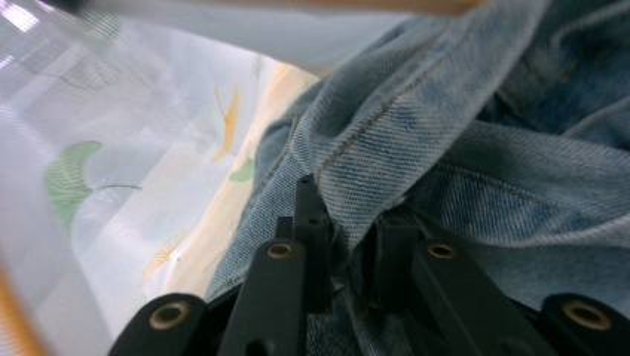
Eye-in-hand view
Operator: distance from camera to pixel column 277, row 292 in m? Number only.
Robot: 0.057
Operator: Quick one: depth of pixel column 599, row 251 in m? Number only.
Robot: 0.091
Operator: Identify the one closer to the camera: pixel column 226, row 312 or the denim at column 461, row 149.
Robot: pixel column 226, row 312
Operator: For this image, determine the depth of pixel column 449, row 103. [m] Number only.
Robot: 0.080
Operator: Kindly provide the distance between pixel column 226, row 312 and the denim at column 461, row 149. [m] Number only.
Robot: 0.081
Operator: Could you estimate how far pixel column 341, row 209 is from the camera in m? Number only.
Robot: 0.081
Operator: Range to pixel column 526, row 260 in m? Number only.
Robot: 0.095
